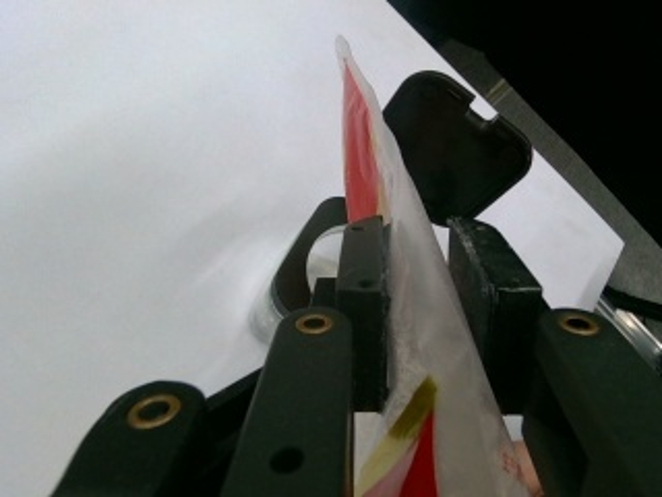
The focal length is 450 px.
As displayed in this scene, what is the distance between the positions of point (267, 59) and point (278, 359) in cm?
34.1

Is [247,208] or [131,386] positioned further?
[247,208]

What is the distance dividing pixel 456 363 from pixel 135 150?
284 mm

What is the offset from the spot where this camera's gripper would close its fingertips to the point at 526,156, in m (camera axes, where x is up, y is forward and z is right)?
(0.044, 0.087, 0.069)

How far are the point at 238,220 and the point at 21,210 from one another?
0.120 meters

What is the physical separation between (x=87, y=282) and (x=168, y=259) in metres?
0.044

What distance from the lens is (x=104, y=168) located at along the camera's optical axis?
294 millimetres

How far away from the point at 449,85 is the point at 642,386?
0.537 ft

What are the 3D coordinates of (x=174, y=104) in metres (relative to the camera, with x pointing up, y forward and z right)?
(0.100, 0.323, -0.108)

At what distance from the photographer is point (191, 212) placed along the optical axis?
0.302 m

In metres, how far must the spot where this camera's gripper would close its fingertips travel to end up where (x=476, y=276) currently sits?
0.026

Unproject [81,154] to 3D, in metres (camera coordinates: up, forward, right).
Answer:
(0.058, 0.292, -0.154)

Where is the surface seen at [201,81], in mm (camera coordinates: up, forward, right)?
(122, 337, -93)

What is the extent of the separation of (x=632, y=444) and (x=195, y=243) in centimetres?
27.6

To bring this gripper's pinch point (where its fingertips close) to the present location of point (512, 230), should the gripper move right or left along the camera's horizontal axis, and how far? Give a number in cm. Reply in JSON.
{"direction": "right", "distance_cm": 13.9}

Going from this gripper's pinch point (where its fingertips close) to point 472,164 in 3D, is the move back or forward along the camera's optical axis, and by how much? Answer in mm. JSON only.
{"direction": "forward", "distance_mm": 101}

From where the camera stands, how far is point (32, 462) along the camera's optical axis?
23.3 cm

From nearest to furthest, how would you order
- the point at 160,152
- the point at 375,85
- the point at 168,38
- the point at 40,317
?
the point at 40,317, the point at 160,152, the point at 168,38, the point at 375,85

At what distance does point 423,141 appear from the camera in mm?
214

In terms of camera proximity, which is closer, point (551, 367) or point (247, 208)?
point (551, 367)

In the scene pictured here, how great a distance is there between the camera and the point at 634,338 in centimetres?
123.0

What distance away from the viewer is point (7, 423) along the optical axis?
9.30 inches

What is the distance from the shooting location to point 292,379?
0.207ft

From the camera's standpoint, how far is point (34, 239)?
268 millimetres

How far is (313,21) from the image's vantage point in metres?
0.390

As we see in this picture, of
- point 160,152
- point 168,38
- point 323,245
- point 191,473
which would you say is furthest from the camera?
point 168,38
